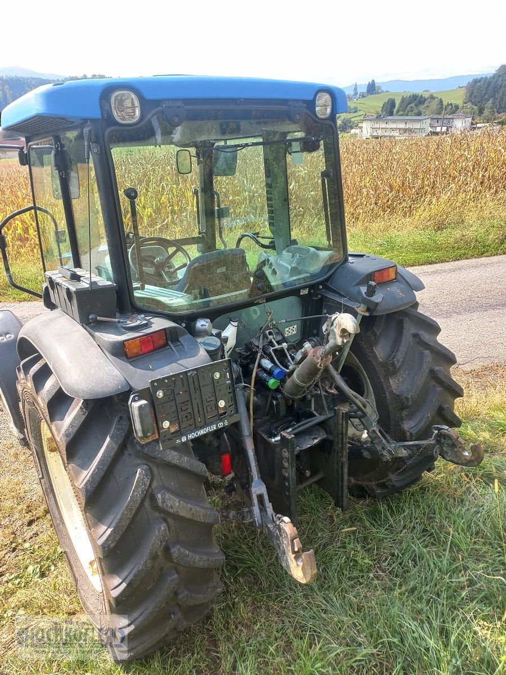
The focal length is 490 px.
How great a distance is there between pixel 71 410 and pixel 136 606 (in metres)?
0.76

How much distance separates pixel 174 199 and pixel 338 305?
0.99 m

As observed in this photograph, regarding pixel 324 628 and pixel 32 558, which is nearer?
pixel 324 628

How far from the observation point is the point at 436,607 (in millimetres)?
2098

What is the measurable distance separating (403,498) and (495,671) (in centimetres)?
99

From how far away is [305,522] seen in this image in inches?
104

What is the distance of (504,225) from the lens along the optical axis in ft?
28.3

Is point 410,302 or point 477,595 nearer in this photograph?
point 477,595

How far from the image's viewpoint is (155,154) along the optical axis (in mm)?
2080

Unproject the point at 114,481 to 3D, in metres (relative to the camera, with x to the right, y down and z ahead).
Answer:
(-0.49, 0.51, 1.75)

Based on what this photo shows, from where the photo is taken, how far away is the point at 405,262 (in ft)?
25.0

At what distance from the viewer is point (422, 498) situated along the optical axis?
2.70 meters

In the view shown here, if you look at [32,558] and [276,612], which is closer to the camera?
[276,612]

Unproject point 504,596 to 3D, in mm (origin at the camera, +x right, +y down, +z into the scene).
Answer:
(1064, 1097, 2096)

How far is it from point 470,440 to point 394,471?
96 centimetres

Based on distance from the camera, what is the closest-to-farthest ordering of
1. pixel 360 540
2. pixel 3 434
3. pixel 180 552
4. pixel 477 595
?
pixel 180 552 < pixel 477 595 < pixel 360 540 < pixel 3 434

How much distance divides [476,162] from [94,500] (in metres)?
10.8

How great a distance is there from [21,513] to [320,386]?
1972 mm

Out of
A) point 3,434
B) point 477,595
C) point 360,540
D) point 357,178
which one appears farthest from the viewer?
point 357,178

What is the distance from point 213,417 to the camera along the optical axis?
71.4 inches

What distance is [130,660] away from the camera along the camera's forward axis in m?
1.86

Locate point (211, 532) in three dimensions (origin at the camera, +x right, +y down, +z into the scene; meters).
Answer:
(-0.16, 0.75, 1.92)

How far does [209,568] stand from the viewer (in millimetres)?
1894
